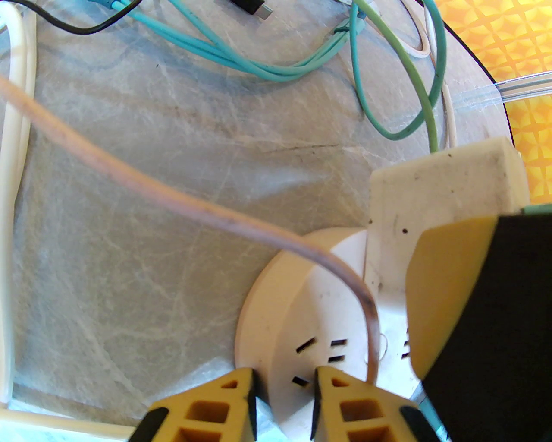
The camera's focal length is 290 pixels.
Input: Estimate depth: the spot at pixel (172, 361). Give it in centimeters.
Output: approximately 9.4 cm
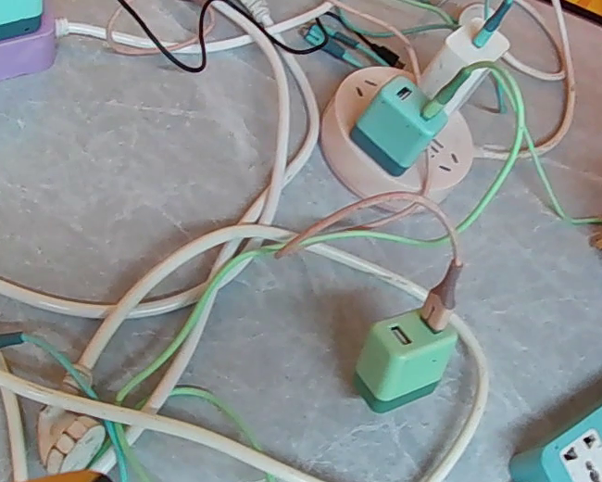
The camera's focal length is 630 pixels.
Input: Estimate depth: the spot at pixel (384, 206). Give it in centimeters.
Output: approximately 38.6 cm
